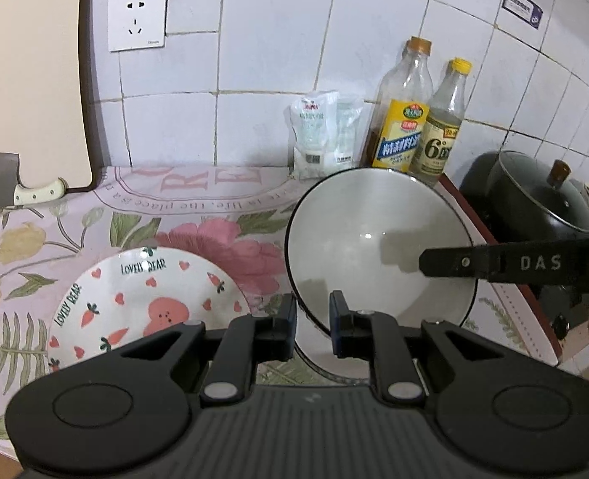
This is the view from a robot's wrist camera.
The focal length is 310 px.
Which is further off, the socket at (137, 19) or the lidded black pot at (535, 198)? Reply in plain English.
Of the socket at (137, 19) and the lidded black pot at (535, 198), the one with the larger depth is the lidded black pot.

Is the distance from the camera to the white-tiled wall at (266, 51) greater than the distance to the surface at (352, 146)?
No

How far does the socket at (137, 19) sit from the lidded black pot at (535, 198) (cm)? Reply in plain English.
The Euclidean distance from the lidded black pot at (535, 198) to the socket at (137, 19) measures 65 cm.

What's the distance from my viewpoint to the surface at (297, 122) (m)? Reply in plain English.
The surface at (297, 122) lies at roughly 0.45 m from the camera.

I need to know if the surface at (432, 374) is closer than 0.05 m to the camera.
No

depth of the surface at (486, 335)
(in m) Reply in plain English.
From the lens, the surface at (486, 335) is about 0.32 m away.

